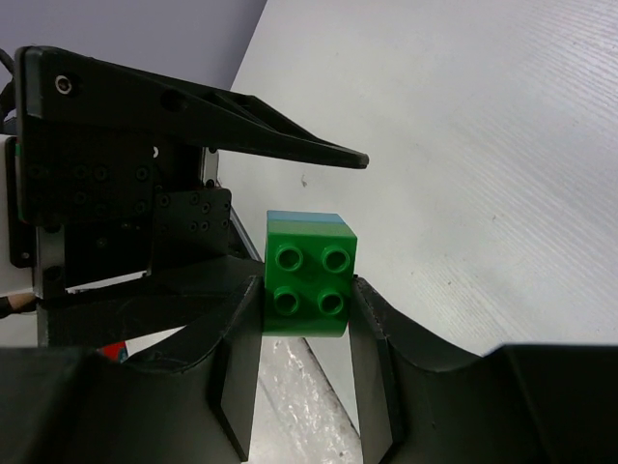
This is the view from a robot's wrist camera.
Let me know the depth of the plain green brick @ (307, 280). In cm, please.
About 13.4 cm from the camera.

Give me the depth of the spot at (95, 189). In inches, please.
About 5.7 in from the camera.

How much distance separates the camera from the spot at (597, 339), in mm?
About 254 mm.

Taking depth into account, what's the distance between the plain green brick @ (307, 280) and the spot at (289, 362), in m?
My estimate is 0.396 m.

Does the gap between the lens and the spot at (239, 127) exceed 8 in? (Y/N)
N.

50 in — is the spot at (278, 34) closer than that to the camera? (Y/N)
Y.

